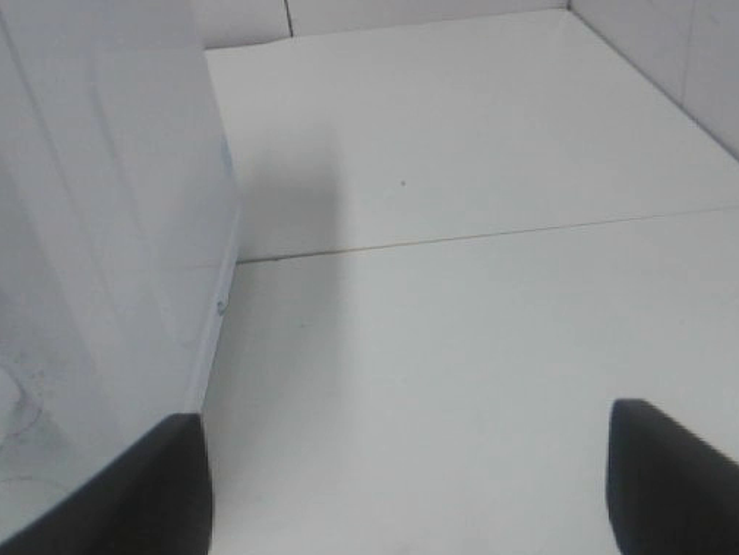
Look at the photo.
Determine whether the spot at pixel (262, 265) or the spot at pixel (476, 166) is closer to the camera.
The spot at pixel (262, 265).
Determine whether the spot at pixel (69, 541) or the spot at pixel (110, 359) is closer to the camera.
The spot at pixel (69, 541).
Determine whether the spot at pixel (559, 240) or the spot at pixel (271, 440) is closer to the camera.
The spot at pixel (271, 440).
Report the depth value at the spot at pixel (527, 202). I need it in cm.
About 52.4 cm.
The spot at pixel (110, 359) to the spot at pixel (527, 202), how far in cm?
About 32.7 cm.
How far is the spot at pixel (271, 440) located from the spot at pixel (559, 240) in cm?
About 23.2 cm.
